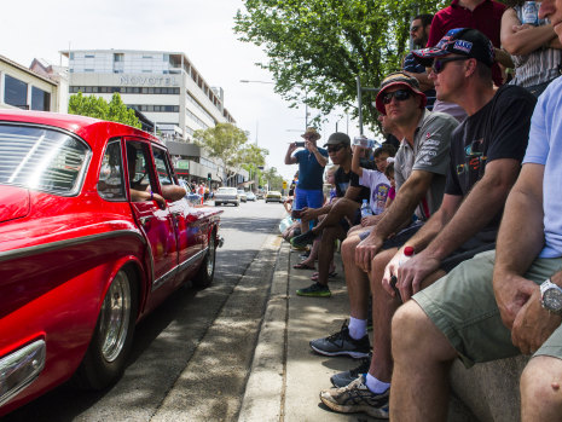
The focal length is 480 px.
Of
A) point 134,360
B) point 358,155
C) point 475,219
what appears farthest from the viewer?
point 358,155

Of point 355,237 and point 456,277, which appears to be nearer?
point 456,277

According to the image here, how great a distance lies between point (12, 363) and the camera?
6.38 feet

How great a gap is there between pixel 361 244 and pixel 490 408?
1102 millimetres

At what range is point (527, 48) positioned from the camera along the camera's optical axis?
2.77m

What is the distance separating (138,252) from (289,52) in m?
17.3

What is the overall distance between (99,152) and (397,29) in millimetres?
16156

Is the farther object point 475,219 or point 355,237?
point 355,237

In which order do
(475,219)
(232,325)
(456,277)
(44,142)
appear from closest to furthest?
(456,277)
(475,219)
(44,142)
(232,325)

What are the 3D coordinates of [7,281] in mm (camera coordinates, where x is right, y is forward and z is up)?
(-1061, 1926, -273)

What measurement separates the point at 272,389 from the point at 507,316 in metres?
1.69

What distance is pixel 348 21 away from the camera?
1613cm

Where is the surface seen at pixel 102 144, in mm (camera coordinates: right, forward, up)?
(-1171, 3214, 437)

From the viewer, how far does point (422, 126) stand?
3162 mm

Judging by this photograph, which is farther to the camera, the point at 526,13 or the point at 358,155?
the point at 358,155

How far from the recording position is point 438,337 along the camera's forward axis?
1.52 m

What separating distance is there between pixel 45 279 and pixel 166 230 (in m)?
1.79

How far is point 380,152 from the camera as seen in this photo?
216 inches

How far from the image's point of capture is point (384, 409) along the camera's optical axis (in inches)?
93.3

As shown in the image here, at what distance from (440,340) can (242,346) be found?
255 centimetres

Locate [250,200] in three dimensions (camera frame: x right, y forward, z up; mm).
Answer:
(-4204, 67770, 1532)

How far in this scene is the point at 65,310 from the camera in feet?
7.49

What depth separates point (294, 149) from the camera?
26.0ft
